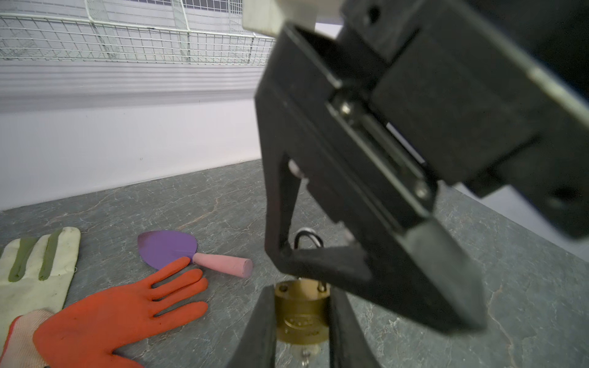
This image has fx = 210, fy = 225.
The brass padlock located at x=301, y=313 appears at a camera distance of 0.075m.
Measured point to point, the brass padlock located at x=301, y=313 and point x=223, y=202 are 0.435m apart.
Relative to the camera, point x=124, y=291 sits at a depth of 0.279m.
